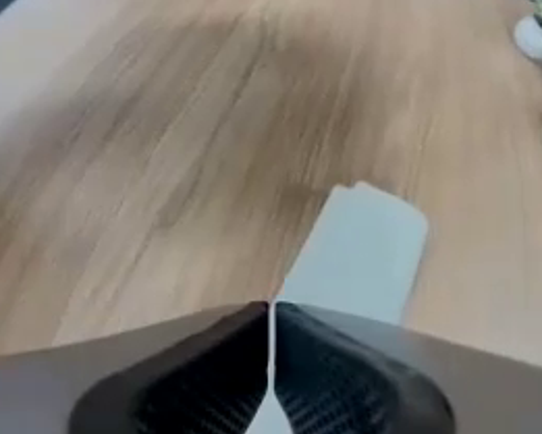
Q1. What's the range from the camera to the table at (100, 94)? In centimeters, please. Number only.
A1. 19.0

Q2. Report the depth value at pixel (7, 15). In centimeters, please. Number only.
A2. 19.3

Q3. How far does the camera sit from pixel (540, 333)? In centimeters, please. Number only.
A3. 19.2

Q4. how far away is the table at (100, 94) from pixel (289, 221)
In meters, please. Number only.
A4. 0.155

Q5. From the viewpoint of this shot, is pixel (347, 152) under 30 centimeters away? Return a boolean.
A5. true

